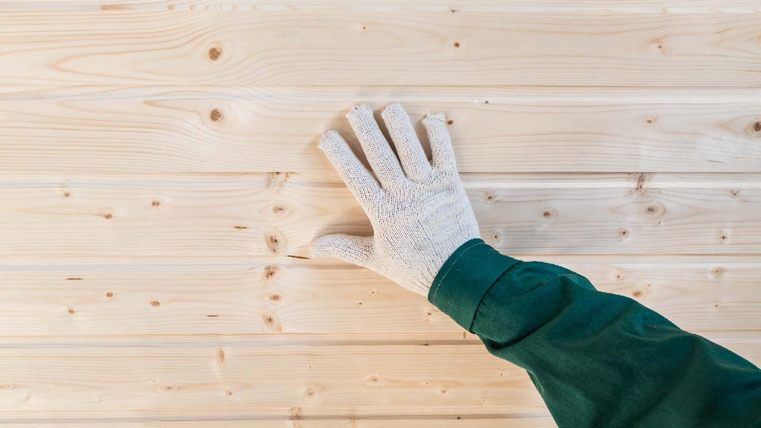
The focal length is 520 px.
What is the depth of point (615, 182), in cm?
62.1
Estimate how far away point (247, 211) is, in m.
0.62
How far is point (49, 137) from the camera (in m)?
0.58
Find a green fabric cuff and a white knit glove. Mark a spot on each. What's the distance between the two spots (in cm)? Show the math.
Green fabric cuff: pixel (467, 280), depth ≈ 52.1 cm
White knit glove: pixel (401, 199), depth ≈ 57.1 cm
Difference across the image ≈ 10.4 cm
Depth difference = 57.1 - 52.1 = 5.0 cm
Total distance = √(difference across the image² + depth difference²) = √(10.4² + 5.0²) = 11.5 cm
